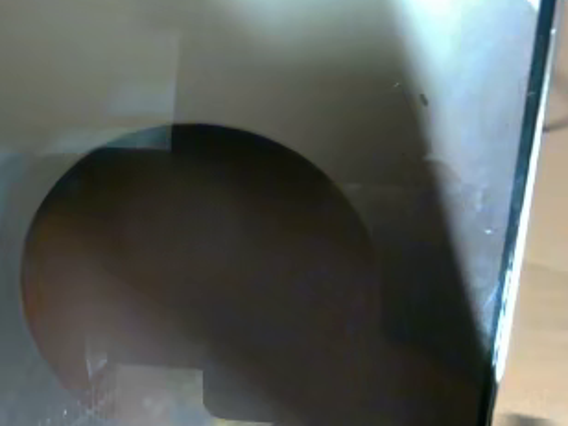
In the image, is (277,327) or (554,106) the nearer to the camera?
(277,327)

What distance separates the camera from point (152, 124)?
69 mm

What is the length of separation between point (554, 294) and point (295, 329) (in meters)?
0.898

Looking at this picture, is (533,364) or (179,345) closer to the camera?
(179,345)

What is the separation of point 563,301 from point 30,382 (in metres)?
0.913

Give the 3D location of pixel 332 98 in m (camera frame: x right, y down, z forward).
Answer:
(0.005, -0.013, 0.070)

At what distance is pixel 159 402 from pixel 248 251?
2.5 centimetres

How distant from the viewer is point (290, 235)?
74 millimetres

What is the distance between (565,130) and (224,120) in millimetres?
944

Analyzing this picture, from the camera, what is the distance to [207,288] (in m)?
0.075

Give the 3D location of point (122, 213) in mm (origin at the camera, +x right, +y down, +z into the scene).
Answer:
(-20, 0, 72)

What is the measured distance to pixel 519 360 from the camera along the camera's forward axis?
0.896 m

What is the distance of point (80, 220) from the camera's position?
7.2 cm

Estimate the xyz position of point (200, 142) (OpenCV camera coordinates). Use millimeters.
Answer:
(-10, -8, 70)

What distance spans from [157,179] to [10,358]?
32 millimetres

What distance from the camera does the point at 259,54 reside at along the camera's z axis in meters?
0.068

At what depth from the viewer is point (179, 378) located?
78 mm

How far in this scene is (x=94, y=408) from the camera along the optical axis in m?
0.078

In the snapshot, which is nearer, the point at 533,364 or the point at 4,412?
the point at 4,412

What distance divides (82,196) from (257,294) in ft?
0.081

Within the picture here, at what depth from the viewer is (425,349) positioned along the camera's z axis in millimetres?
79
